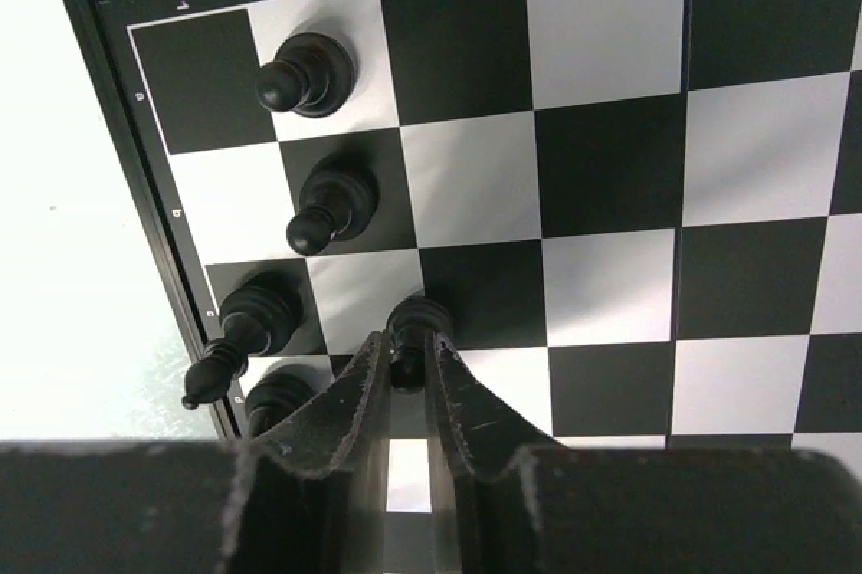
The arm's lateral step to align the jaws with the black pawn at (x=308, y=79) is 2 cm left.
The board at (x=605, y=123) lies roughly 8 cm from the fingertips.
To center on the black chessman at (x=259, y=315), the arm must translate left.
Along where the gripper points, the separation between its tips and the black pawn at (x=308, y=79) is 4 cm.
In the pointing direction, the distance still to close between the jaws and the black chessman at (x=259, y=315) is 2 cm.
